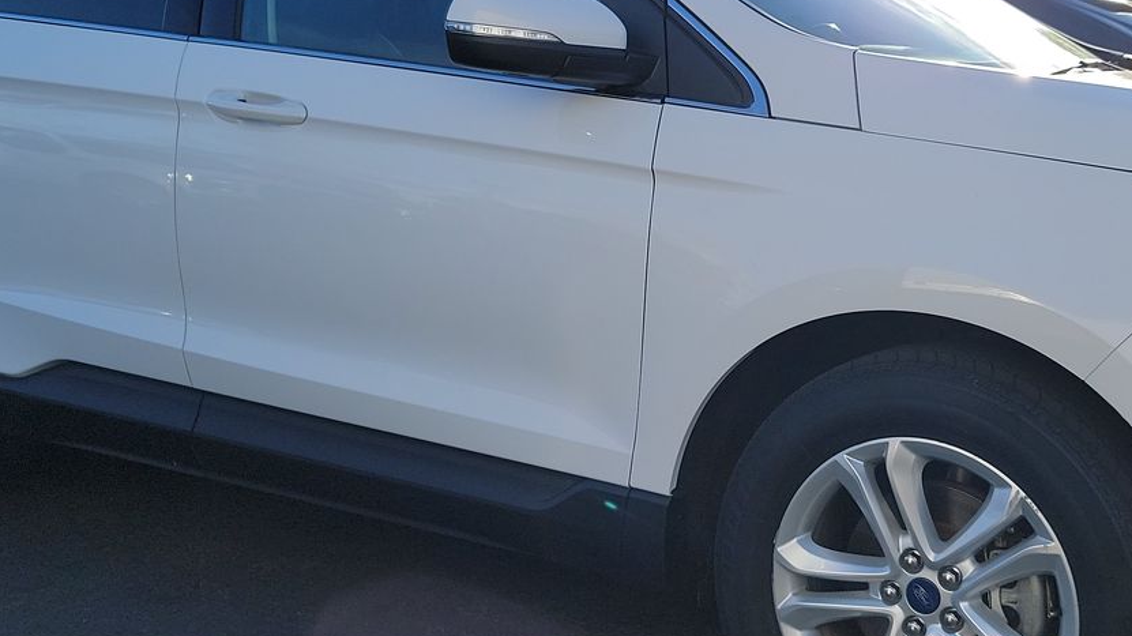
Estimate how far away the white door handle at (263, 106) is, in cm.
285.3
